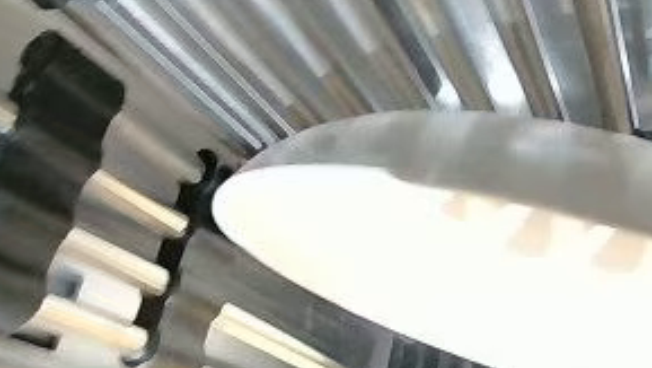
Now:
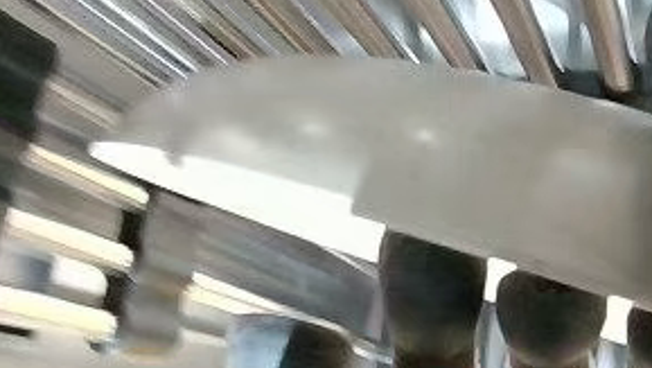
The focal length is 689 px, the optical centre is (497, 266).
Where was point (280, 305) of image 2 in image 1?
[295, 341]
